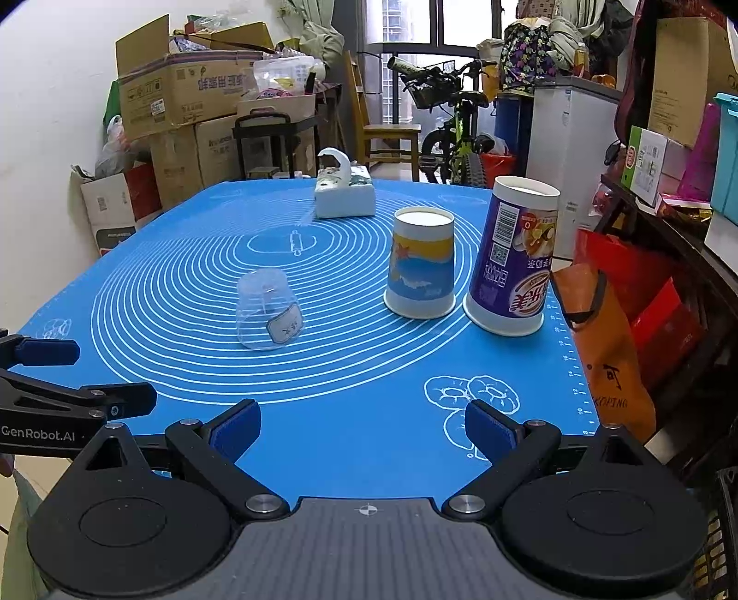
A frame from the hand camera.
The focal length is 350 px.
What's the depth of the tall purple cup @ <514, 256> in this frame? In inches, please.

10 in.

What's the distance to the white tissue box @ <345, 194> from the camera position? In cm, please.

48 cm.

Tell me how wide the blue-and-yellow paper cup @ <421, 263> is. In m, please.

0.06 m.

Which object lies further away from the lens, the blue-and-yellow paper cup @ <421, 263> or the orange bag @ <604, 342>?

The orange bag.

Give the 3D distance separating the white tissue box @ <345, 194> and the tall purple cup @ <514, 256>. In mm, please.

308 mm.

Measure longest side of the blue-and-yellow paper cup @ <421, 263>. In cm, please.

10 cm.

